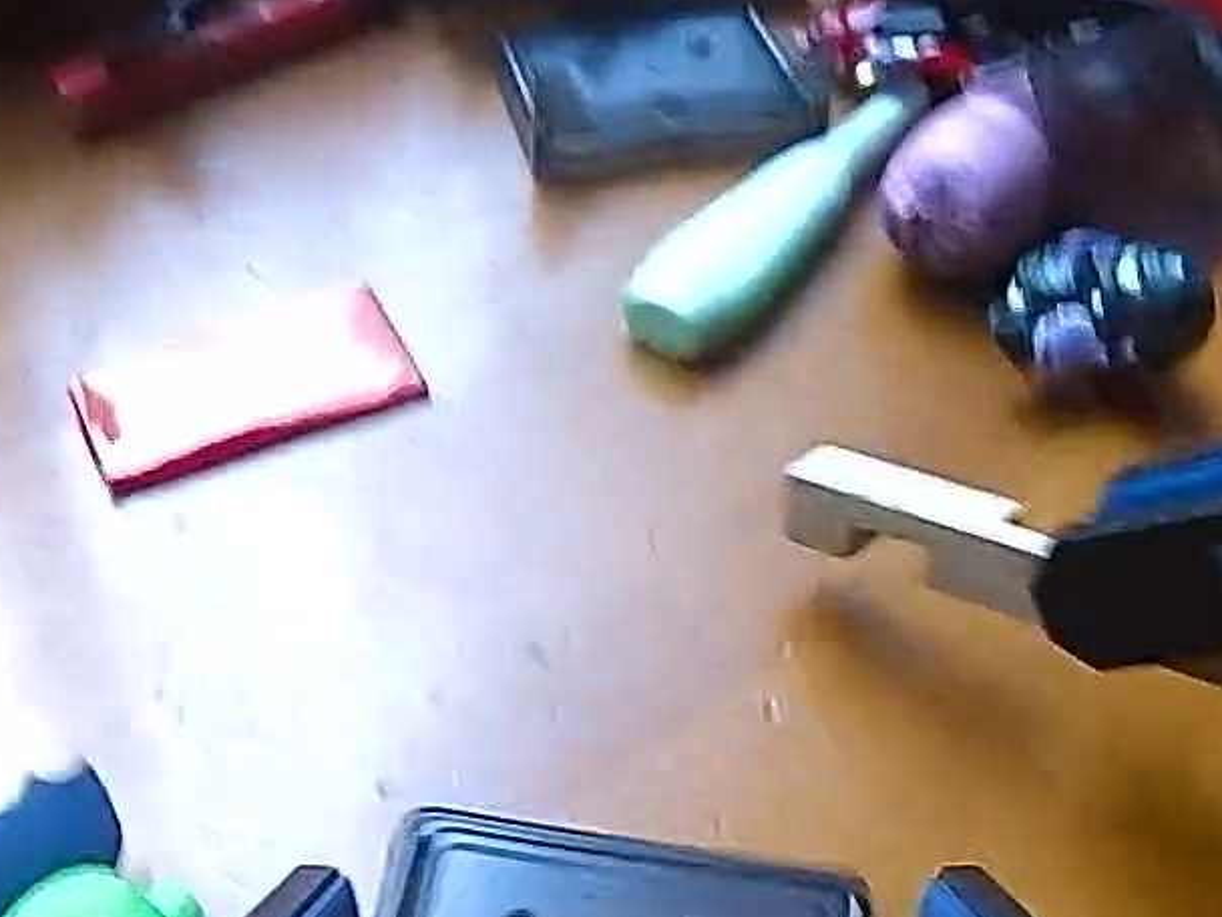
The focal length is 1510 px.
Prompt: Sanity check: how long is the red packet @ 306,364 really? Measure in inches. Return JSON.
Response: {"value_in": 2.2}

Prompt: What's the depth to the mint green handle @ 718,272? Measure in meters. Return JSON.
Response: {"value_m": 0.256}

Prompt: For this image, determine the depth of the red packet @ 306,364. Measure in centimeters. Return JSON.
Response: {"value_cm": 24.8}

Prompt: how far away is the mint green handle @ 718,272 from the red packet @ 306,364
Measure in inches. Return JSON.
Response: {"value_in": 2.8}

